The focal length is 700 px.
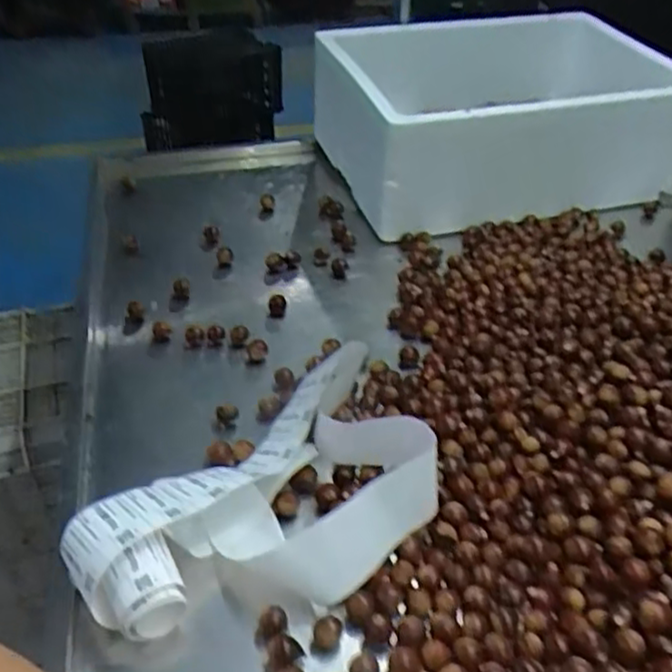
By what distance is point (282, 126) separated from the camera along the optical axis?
263.3cm

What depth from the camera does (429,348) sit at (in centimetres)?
81.1

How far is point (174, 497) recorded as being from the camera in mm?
580

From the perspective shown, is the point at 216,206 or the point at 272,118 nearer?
the point at 216,206

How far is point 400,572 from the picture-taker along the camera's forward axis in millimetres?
575

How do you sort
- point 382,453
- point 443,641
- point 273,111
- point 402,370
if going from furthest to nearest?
point 273,111
point 402,370
point 382,453
point 443,641

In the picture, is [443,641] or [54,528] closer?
[443,641]

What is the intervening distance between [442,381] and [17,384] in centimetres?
72.7

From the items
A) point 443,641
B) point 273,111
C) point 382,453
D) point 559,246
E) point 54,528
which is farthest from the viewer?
point 273,111

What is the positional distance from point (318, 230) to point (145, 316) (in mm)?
294

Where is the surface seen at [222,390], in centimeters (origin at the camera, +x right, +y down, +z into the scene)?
(-12.5, 6.0, 76.4)

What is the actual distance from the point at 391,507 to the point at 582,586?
16.3 centimetres

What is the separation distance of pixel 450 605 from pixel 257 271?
521 mm

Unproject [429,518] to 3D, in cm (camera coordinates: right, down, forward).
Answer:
(7.9, 15.4, 58.9)

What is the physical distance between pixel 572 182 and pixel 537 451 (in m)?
0.517

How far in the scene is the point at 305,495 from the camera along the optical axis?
2.130 ft

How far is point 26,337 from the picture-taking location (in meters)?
1.176

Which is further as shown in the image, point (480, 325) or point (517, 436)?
point (480, 325)

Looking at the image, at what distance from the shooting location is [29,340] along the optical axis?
46.34 inches

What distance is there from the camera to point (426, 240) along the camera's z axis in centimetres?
98.1

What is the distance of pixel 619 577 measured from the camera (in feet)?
1.803

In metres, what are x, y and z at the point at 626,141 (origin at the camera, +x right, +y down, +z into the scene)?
(0.398, -0.267, 0.957)

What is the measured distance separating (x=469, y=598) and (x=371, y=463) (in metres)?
0.151
